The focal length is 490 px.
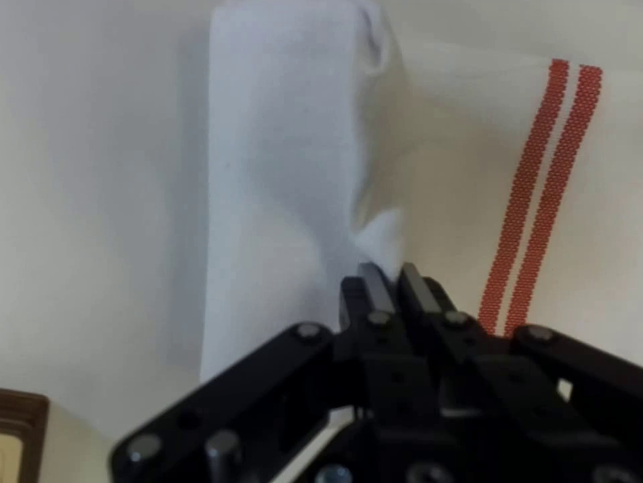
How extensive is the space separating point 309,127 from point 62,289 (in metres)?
0.13

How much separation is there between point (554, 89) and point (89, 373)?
0.24m

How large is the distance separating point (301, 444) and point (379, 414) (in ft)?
0.12

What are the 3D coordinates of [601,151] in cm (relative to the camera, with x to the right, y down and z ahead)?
(12.5, -4.0, 22.8)

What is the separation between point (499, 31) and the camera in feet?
0.68

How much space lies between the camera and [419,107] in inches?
8.28

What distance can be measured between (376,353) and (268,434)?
30mm

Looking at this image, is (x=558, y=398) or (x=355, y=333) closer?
(x=558, y=398)

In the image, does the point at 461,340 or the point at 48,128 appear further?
the point at 48,128

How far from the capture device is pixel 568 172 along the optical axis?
0.750 ft

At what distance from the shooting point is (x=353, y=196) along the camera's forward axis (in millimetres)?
173

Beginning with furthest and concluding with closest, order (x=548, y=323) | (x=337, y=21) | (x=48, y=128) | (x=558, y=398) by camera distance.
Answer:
(x=548, y=323)
(x=48, y=128)
(x=337, y=21)
(x=558, y=398)

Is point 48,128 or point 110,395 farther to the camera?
point 110,395

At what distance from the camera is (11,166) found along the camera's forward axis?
0.19 m

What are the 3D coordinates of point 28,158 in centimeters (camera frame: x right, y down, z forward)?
(-11.7, -3.3, 19.1)

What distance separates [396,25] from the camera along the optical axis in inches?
7.89

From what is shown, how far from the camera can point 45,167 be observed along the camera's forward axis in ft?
0.63

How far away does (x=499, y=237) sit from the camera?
23.3cm

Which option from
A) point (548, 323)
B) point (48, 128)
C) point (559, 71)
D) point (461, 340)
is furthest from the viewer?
point (548, 323)

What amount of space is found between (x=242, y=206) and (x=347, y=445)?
119mm

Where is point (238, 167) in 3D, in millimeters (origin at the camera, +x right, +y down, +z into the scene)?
(-33, -29, 190)

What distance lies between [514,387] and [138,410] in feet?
0.63

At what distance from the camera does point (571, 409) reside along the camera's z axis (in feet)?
0.30
